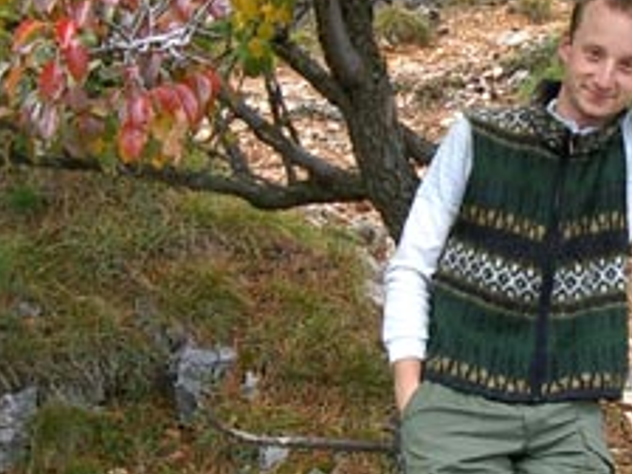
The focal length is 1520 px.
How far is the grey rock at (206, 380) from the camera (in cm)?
427.7
